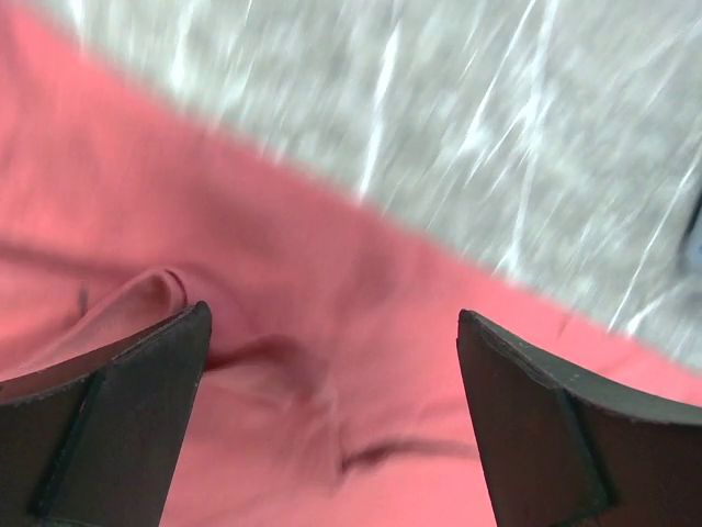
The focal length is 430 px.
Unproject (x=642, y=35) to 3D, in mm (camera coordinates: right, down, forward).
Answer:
(188, -148, 273)

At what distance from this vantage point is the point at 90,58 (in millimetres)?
153

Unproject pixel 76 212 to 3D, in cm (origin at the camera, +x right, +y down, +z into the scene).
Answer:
(-10.3, -2.0, 16.0)

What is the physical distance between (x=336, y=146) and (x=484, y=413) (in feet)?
0.437

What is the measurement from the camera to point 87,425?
0.266ft

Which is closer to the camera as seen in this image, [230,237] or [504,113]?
[230,237]

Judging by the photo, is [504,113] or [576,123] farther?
[576,123]

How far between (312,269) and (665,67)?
0.925ft

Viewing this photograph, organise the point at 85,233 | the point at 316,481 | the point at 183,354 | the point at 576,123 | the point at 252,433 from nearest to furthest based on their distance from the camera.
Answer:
1. the point at 183,354
2. the point at 85,233
3. the point at 252,433
4. the point at 316,481
5. the point at 576,123

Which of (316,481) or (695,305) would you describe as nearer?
(316,481)

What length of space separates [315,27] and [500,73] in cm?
10.8

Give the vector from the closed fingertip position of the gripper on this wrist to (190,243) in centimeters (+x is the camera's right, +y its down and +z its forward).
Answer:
(-6.1, -2.7, 3.1)

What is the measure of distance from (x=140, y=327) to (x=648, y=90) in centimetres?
34.1

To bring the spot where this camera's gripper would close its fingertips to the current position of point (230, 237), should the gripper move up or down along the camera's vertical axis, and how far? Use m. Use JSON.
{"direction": "up", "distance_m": 0.030}

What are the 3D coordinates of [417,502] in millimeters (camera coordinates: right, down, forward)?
(43, 150, 270)

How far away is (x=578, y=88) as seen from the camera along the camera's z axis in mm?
259

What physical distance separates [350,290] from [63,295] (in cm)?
12.4

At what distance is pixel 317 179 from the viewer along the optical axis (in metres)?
0.199

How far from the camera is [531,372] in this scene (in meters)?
0.089

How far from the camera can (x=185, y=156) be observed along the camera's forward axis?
173mm

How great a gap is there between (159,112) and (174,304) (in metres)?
0.077

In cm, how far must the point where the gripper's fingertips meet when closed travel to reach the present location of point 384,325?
8.7

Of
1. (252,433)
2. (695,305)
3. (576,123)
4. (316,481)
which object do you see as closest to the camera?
(252,433)

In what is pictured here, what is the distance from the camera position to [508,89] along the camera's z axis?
236mm

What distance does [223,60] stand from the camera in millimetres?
171

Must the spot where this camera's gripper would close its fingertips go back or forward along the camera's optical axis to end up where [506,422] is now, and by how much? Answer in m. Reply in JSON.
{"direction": "back", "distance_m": 0.047}

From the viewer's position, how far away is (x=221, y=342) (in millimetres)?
194
